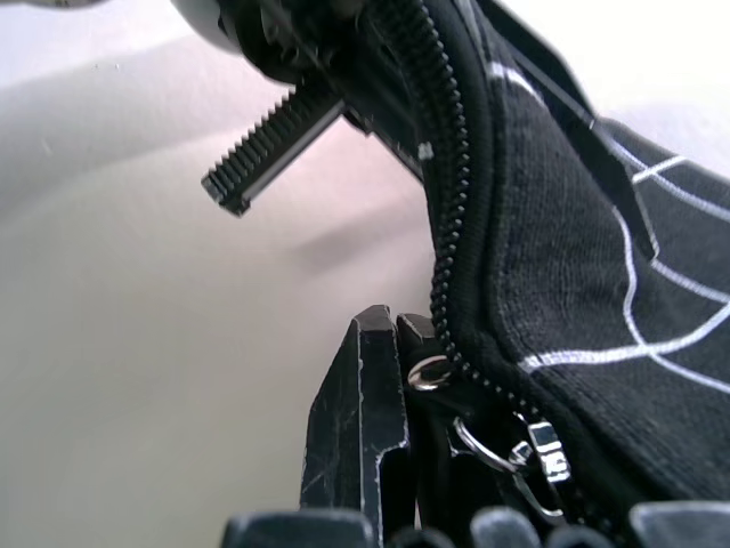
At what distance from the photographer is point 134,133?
20.2 cm

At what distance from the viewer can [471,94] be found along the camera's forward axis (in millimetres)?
61

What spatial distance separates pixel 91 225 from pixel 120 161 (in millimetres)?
32

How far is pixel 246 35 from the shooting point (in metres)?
0.108

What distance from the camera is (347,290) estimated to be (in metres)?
0.151

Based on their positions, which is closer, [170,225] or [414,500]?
[414,500]

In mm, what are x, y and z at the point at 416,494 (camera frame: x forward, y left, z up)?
(63, -8, -31)

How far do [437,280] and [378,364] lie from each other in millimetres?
16

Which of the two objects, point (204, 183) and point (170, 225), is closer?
point (204, 183)

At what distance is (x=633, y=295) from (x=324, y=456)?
61mm

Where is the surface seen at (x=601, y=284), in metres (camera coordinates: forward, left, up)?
(0.075, -0.041, -0.002)

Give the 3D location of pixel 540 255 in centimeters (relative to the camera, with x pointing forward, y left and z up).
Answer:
(6.7, -2.7, 0.3)

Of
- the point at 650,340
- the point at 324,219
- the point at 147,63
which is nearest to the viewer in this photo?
the point at 650,340

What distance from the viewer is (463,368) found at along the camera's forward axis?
2.53 inches

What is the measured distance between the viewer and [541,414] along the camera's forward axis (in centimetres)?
6.0

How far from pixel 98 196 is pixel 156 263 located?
4.9 cm

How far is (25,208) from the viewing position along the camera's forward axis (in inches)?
7.60

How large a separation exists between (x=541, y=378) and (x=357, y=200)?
11.5 cm

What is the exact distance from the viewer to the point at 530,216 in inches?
2.56

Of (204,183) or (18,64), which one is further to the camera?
(18,64)

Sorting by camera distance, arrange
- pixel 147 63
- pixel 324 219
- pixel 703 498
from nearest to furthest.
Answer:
pixel 703 498
pixel 324 219
pixel 147 63

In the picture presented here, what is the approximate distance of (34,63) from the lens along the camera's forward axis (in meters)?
0.231

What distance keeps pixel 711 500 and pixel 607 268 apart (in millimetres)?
38
